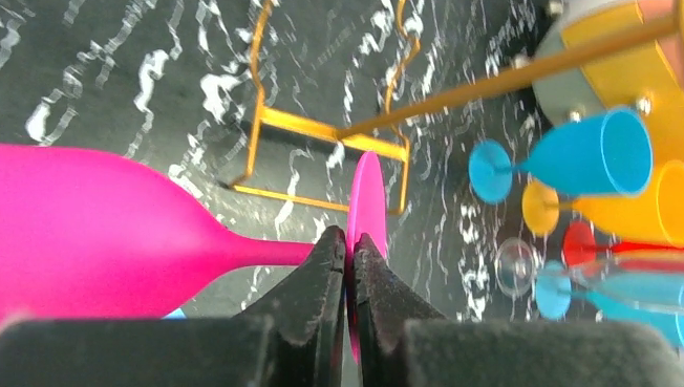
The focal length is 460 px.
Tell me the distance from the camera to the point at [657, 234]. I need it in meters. 0.437 metres
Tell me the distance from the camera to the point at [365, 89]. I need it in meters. 0.464 metres
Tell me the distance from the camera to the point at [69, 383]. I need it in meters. 0.031 metres
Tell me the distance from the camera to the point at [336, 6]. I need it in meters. 0.452 metres
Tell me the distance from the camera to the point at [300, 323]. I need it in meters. 0.075 metres
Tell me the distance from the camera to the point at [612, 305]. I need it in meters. 0.494 metres
